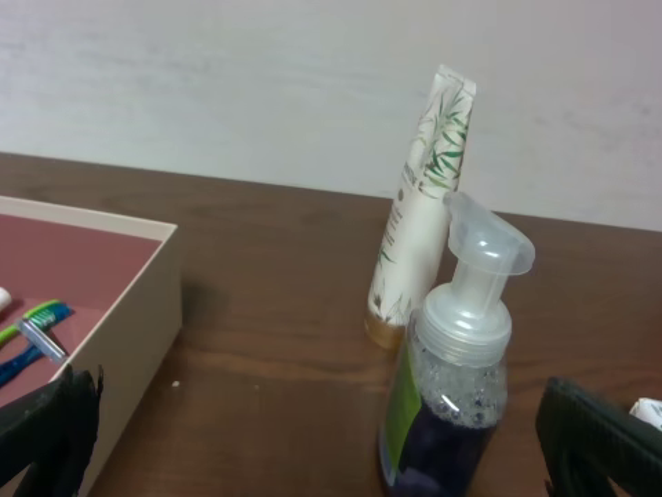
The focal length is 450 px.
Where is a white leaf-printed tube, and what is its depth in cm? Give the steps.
Pixel: (407, 264)
Edge pixels: (384, 345), (460, 75)
Size in the image = sqrt((460 - 384)^2 + (345 - 75)^2) = 280 px
Real size ≈ 20.3 cm
Depth = focal length * real size / size in the image = 450 * 20.3 / 280 = 32.6 cm
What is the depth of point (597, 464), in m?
0.074
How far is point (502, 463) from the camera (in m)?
0.279
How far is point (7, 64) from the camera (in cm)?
54.1
